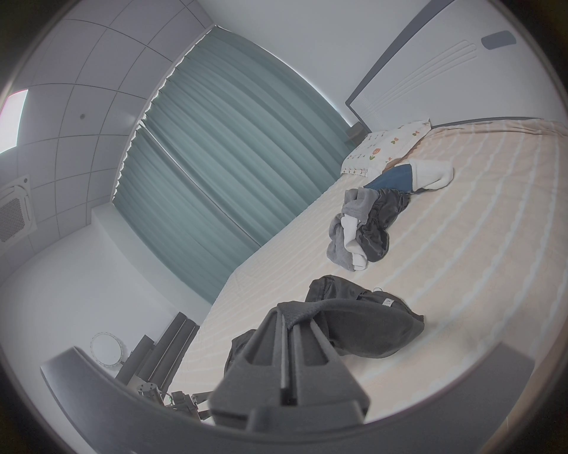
> Find the distance between point (353, 132) and the camera.
Approx. 1.29m
> Tell me how far into the scene point (184, 170) sits, measured from the camera.
Approx. 1.66m
> Which of point (230, 265) and point (351, 145) is the camera farther from?
Point (230, 265)
> For point (257, 297) and point (268, 88), which is farther from the camera?
Point (268, 88)
> Taking depth into account, what's the distance between point (184, 170) and point (268, 88)?
Approx. 1.38m
> Less than 0.9m between the lens and point (382, 239)? (yes/no)
Yes
